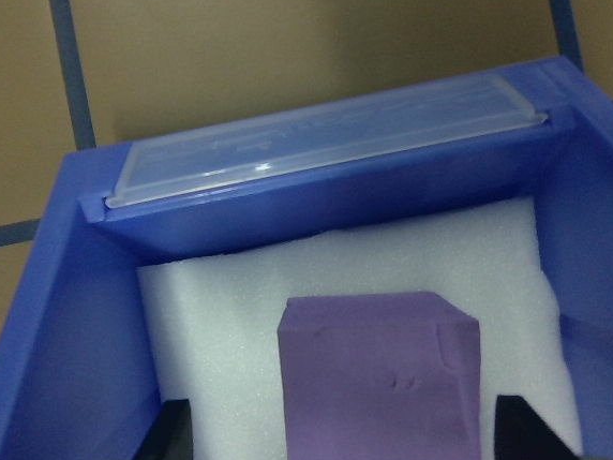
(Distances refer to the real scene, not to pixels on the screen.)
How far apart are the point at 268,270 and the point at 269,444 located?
7.2cm

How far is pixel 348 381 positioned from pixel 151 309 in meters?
0.098

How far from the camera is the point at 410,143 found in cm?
17.0

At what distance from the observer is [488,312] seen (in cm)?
20.4

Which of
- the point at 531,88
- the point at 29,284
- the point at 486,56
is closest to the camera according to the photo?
the point at 29,284

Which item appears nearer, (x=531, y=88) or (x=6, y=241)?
(x=531, y=88)

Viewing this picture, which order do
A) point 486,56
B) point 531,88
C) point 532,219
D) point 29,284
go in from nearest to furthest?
point 29,284, point 531,88, point 532,219, point 486,56

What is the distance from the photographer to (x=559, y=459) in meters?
0.109

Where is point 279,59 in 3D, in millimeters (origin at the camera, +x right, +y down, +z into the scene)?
(-13, -82, 239)

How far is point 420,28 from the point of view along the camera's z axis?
0.776 feet

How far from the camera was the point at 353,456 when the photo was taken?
0.146 m

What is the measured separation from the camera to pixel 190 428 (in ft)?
0.456

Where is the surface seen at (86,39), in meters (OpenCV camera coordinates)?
(-0.107, -0.093, 0.241)

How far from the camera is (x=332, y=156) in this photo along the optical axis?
171mm

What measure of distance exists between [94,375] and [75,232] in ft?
0.157

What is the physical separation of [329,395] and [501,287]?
96 mm

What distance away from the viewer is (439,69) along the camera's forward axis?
9.32 inches

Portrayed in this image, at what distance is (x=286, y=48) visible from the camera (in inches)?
9.39

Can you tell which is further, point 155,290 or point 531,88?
point 155,290

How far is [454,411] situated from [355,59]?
0.165m

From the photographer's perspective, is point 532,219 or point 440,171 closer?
point 440,171

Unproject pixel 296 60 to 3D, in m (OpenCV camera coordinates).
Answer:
(-0.005, -0.081, 0.239)
